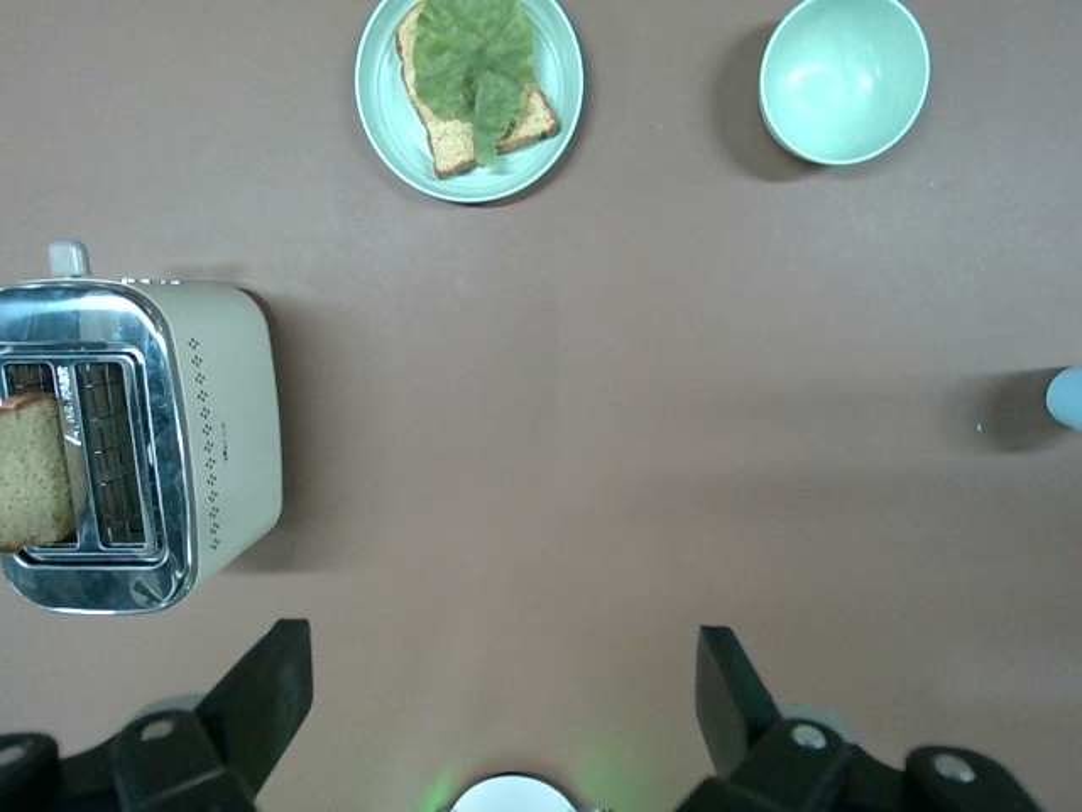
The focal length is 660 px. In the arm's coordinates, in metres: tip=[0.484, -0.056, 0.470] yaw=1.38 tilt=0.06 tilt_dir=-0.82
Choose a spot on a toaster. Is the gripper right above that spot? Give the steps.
Toaster: at (156, 367)
Going straight down, the gripper lands at: (552, 411)
Offset right in the picture ~ -0.275 m
Offset up in the picture ~ 0.058 m
Picture right, in the arm's axes = (cos(yaw), sin(yaw)) = (cos(1.38), sin(1.38)) = (0.190, 0.982)
Picture up, in the arm's axes = (-sin(yaw), cos(yaw)) = (-0.982, 0.190)
Move = offset right * picture right + offset up * picture up = -0.275 * (0.190, 0.982) + 0.058 * (-0.982, 0.190) = (-0.109, -0.259) m
Goal = tip + move = (0.484, -0.056) + (-0.109, -0.259) = (0.375, -0.315) m
Length of the move = sqrt((-0.109)**2 + (-0.259)**2) = 0.281 m
Lined up (within 0.02 m)? 0.281 >= 0.02, so no
